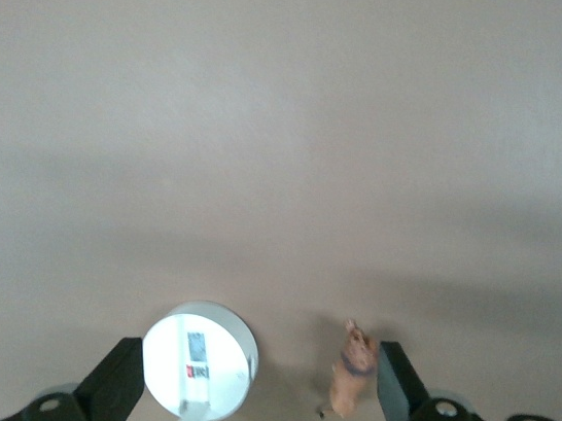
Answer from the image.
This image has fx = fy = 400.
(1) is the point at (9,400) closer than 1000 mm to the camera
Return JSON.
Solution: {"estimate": true}
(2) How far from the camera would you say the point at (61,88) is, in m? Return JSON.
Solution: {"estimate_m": 0.428}
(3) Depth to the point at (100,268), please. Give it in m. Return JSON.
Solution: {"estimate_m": 0.450}
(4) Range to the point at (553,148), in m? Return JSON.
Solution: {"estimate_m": 0.346}
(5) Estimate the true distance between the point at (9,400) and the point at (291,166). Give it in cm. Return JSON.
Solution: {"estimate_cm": 46.7}
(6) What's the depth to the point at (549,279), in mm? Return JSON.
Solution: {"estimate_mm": 361}
